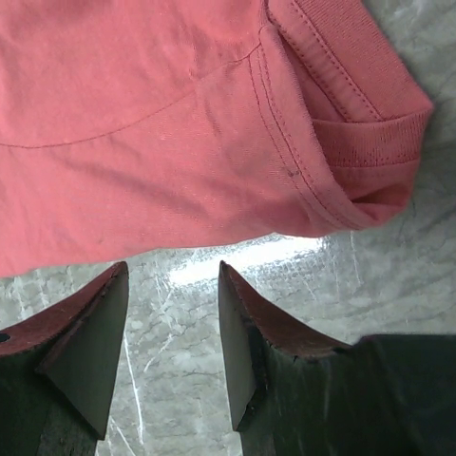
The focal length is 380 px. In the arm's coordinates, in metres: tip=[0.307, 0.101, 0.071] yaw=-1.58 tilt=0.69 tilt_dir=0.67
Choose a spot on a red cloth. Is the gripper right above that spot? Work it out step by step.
Red cloth: at (108, 130)
Where the gripper would land: (216, 236)
Gap right in the image: about -0.069 m
Gap up in the image: about 0.047 m
Image right, in the arm's axes = (cos(yaw), sin(yaw)) = (cos(-1.58), sin(-1.58)) = (-0.009, -1.000)
Image up, in the arm's axes = (-sin(yaw), cos(yaw)) = (1.000, -0.009)
Move = gap right * image right + gap up * image up = -0.069 * (-0.009, -1.000) + 0.047 * (1.000, -0.009) = (0.048, 0.069) m
Goal = tip + move = (0.307, 0.101) + (0.048, 0.069) = (0.355, 0.170) m
Distance to move = sqrt(0.048^2 + 0.069^2) = 0.084 m
Lined up (within 0.02 m)? 0.084 >= 0.02, so no
